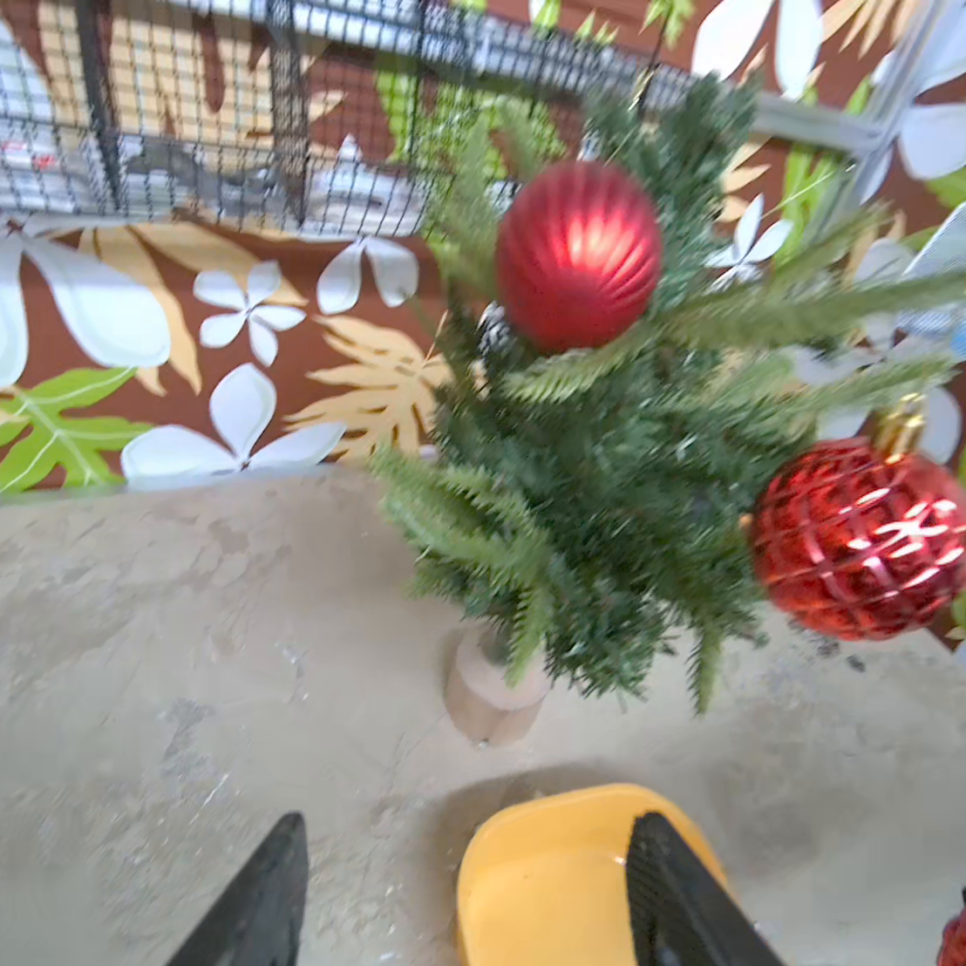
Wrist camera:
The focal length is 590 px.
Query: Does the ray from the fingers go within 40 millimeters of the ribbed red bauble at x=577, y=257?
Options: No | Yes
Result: No
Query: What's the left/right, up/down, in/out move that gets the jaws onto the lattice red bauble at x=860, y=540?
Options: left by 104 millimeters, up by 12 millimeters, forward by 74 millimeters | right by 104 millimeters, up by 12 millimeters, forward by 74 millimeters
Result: right by 104 millimeters, up by 12 millimeters, forward by 74 millimeters
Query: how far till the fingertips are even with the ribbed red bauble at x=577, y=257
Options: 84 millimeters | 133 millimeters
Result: 133 millimeters
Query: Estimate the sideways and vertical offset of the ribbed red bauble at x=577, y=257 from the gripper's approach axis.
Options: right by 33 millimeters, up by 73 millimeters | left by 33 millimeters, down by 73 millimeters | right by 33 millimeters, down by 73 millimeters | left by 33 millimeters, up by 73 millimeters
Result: right by 33 millimeters, up by 73 millimeters
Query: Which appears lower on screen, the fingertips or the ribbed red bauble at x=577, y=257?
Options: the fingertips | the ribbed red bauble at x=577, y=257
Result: the fingertips
